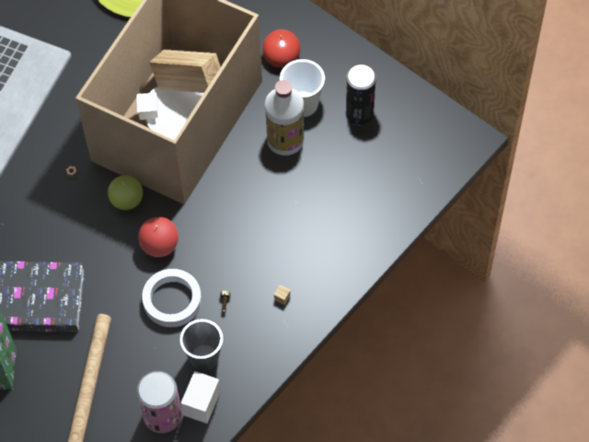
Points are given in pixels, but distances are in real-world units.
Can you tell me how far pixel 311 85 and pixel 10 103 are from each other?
0.569m

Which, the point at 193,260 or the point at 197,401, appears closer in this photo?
the point at 197,401

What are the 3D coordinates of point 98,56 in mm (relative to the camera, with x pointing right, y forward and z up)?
(-378, 3190, 316)

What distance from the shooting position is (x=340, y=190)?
304.6cm

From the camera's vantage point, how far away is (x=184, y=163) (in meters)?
2.934

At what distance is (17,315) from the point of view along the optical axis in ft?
9.534

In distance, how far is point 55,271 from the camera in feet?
9.663

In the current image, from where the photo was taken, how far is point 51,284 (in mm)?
2933

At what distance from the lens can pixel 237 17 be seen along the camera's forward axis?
9.822 ft

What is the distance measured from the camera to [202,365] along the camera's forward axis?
284.6cm

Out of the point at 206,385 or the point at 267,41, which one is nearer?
the point at 206,385

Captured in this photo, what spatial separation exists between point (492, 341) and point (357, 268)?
0.687 metres

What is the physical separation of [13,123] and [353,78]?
0.648 metres

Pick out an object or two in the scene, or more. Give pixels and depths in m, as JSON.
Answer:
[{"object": "bottle", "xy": [284, 119], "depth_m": 2.970}]

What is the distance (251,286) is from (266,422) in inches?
23.81

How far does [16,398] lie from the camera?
2864 mm

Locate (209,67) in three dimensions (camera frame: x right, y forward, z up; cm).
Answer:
(-15.5, 302.0, 27.9)
